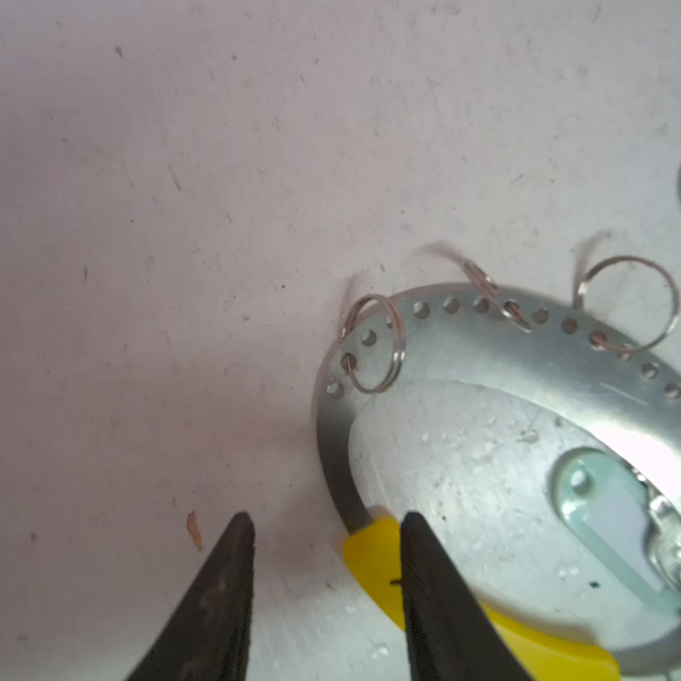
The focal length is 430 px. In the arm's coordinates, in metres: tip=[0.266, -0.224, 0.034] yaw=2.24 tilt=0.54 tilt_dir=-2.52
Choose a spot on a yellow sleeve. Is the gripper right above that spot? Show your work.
Yellow sleeve: pixel (375, 550)
Going straight down, the gripper lands at: (321, 502)
Offset right in the image ≈ 0.013 m
Offset up in the image ≈ -0.011 m
Image right, in the arm's axes = (cos(yaw), sin(yaw)) = (cos(2.24), sin(2.24)) = (-0.620, 0.784)
Image up, in the arm's axes = (-sin(yaw), cos(yaw)) = (-0.784, -0.620)
Move = offset right × image right + offset up × image up = 0.013 × (-0.620, 0.784) + (-0.011) × (-0.784, -0.620) = (0.001, 0.017) m
Goal = tip + move = (0.266, -0.224) + (0.001, 0.017) = (0.267, -0.207) m
Distance to move = √(0.001² + 0.017²) = 0.017 m
Lined up (within 0.02 m)? 0.017 < 0.02, so yes
